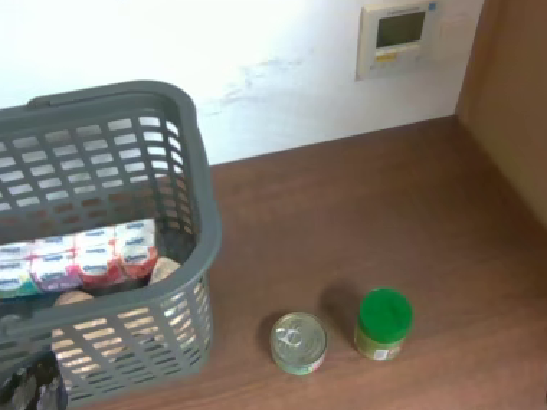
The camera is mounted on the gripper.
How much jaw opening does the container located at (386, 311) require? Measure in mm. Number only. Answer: 62
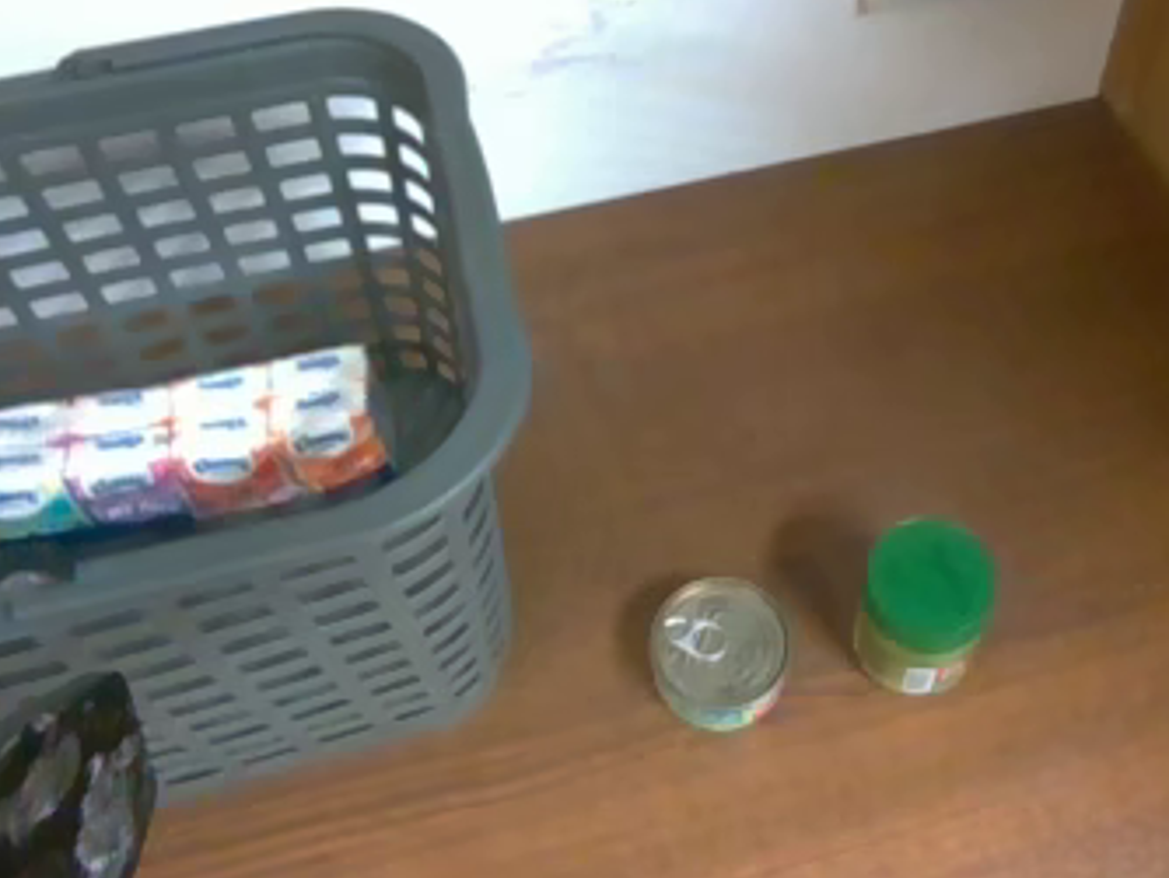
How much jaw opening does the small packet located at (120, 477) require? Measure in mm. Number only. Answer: 53
